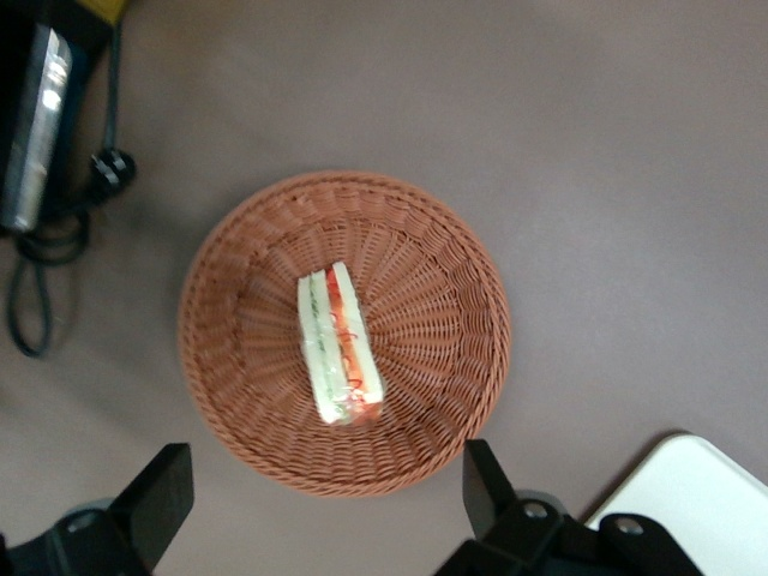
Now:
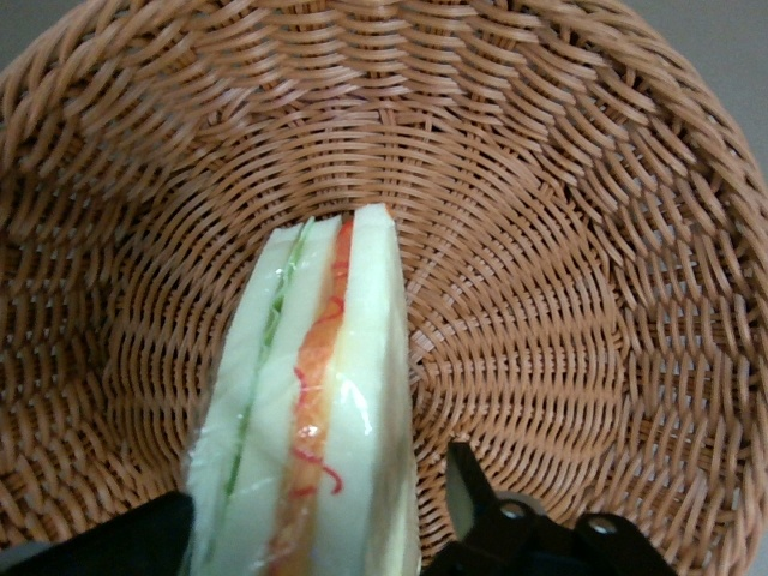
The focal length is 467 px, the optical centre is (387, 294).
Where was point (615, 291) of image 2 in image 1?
[437, 267]
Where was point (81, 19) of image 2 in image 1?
[205, 246]
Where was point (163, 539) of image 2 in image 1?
on the gripper
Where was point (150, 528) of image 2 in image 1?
on the gripper
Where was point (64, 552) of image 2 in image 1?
on the gripper
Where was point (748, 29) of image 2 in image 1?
[462, 135]
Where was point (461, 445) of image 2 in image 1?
on the gripper
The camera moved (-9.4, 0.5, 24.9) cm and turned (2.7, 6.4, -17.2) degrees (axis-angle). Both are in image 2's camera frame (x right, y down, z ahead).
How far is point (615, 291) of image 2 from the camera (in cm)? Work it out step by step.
Same point in image 1: (437, 267)
Lens distortion: small
Corrected for the turn = (437, 267) rotated by (-2.7, -6.4, 17.2) degrees = (388, 297)
Parallax in x = 388 - 615 = -227 px
Pixels from centre = 388 - 387 = 1 px
Depth = (focal length * move right - pixels from centre * move ahead) / parallax = (467 * (-9.4) - 1 * 24.9) / (-227) = (-4389.8 - 24.9) / (-227) = -4414.7 / (-227) = 19.4 cm
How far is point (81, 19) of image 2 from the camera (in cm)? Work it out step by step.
Same point in image 1: (205, 246)
Lens distortion: small
Corrected for the turn = (205, 246) rotated by (-2.7, -6.4, 17.2) degrees = (165, 204)
Parallax in y = 204 - 19 = 185 px
Pixels from centre = 204 - 294 = -90 px
Depth = (focal length * move down - pixels from centre * move ahead) / parallax = (467 * 0.5 - (-90) * 24.9) / 185 = (233.5 - (-2241)) / 185 = 2474.5 / 185 = 13.4 cm
